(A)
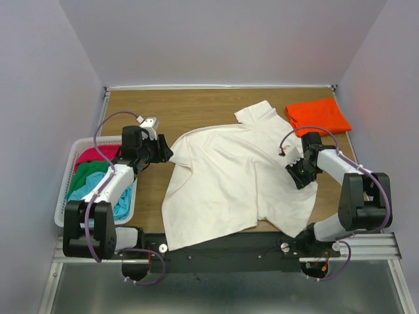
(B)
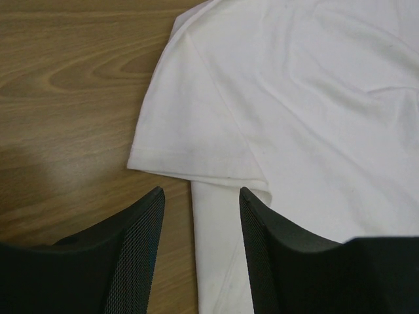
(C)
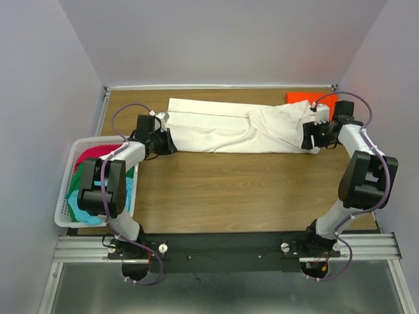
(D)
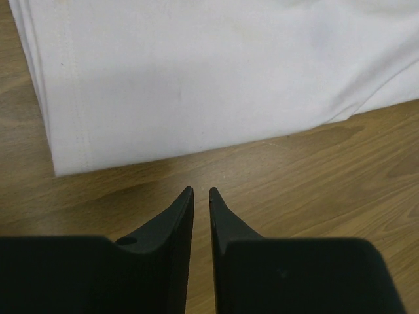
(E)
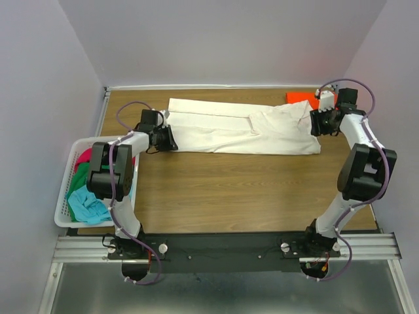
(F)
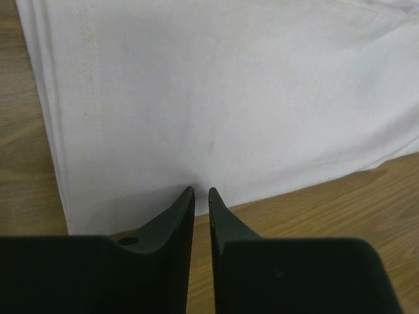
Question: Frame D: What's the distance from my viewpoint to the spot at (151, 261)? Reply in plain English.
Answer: The spot at (151, 261) sits about 5 centimeters away.

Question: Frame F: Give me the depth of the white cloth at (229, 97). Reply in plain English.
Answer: The depth is 14 centimeters.

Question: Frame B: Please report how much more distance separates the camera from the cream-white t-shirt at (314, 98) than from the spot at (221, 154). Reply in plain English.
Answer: Estimated 4 centimeters.

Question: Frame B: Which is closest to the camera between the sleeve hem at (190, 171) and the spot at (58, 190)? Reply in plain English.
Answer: I'd say the spot at (58, 190).

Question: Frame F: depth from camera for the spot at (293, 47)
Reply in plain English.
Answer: 15 centimeters or so.

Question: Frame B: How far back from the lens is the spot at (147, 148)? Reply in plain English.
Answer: The camera is 23 centimeters from the spot at (147, 148).

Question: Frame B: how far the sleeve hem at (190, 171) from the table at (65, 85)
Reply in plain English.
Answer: Looks like 13 centimeters.

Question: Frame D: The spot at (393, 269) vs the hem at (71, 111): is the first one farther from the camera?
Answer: yes

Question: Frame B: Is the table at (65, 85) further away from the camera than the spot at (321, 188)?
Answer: no

